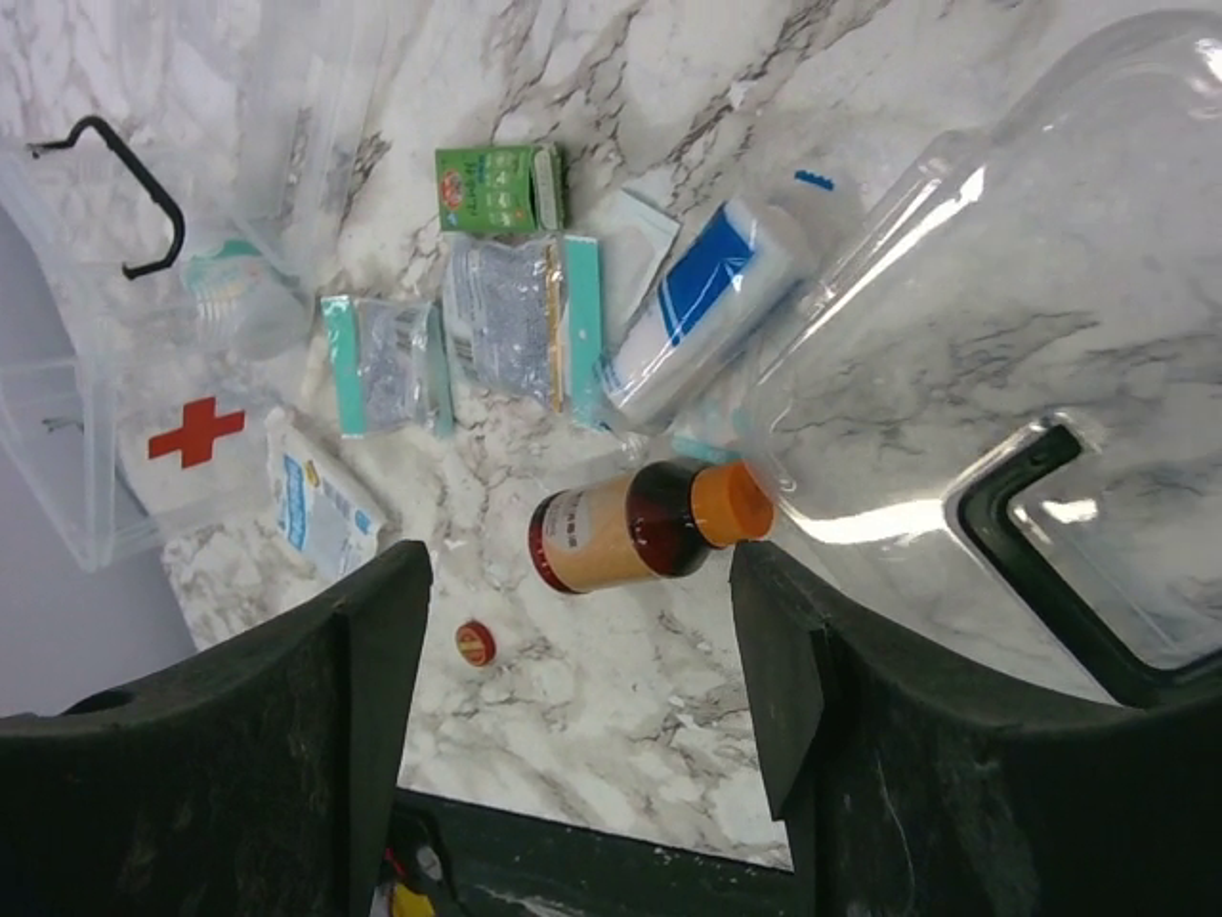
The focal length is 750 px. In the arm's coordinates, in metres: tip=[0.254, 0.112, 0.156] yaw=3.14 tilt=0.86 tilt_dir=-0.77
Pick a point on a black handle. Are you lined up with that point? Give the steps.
Black handle: pixel (1135, 682)
Going straight down, the gripper lands at: (859, 411)
Gap right in the image ≈ 0.092 m
Gap up in the image ≈ -0.057 m
Image right, in the arm's axes = (cos(yaw), sin(yaw)) = (cos(3.14), sin(3.14)) = (-1.000, 0.002)
Image up, in the arm's axes = (-sin(yaw), cos(yaw)) = (-0.002, -1.000)
Move = gap right × image right + gap up × image up = 0.092 × (-1.000, 0.002) + (-0.057) × (-0.002, -1.000) = (-0.092, 0.057) m
New position = tip + move = (0.254, 0.112) + (-0.092, 0.057) = (0.162, 0.169) m
Length of the move = √((-0.092)² + 0.057²) = 0.108 m
Lined up (within 0.02 m)? 0.108 ≥ 0.02, so no
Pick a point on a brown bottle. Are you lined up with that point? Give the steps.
Brown bottle: pixel (652, 524)
Going straight down, the gripper lands at: (859, 411)
Gap right in the image ≈ -0.057 m
Gap up in the image ≈ -0.042 m
Image right, in the arm's axes = (cos(yaw), sin(yaw)) = (cos(3.14), sin(3.14)) = (-1.000, 0.002)
Image up, in the arm's axes = (-sin(yaw), cos(yaw)) = (-0.002, -1.000)
Move = gap right × image right + gap up × image up = -0.057 × (-1.000, 0.002) + (-0.042) × (-0.002, -1.000) = (0.057, 0.042) m
New position = tip + move = (0.254, 0.112) + (0.057, 0.042) = (0.311, 0.154) m
Length of the move = √(0.057² + 0.042²) = 0.071 m
Lined up (within 0.02 m)? 0.071 ≥ 0.02, so no
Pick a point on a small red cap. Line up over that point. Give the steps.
Small red cap: pixel (472, 639)
Going straight down, the gripper lands at: (859, 411)
Gap right in the image ≈ -0.206 m
Gap up in the image ≈ -0.165 m
Image right, in the arm's axes = (cos(yaw), sin(yaw)) = (cos(3.14), sin(3.14)) = (-1.000, 0.002)
Image up, in the arm's axes = (-sin(yaw), cos(yaw)) = (-0.002, -1.000)
Move = gap right × image right + gap up × image up = -0.206 × (-1.000, 0.002) + (-0.165) × (-0.002, -1.000) = (0.206, 0.165) m
New position = tip + move = (0.254, 0.112) + (0.206, 0.165) = (0.460, 0.277) m
Length of the move = √(0.206² + 0.165²) = 0.264 m
Lined up to begin with (within 0.02 m)? 0.264 ≥ 0.02, so no
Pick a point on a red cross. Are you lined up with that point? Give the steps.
Red cross: pixel (201, 428)
Going straight down, the gripper lands at: (859, 411)
Gap right in the image ≈ -0.366 m
Gap up in the image ≈ -0.057 m
Image right, in the arm's axes = (cos(yaw), sin(yaw)) = (cos(3.14), sin(3.14)) = (-1.000, 0.002)
Image up, in the arm's axes = (-sin(yaw), cos(yaw)) = (-0.002, -1.000)
Move = gap right × image right + gap up × image up = -0.366 × (-1.000, 0.002) + (-0.057) × (-0.002, -1.000) = (0.366, 0.056) m
New position = tip + move = (0.254, 0.112) + (0.366, 0.056) = (0.620, 0.168) m
Length of the move = √(0.366² + 0.056²) = 0.370 m
Lined up (within 0.02 m)? 0.370 ≥ 0.02, so no
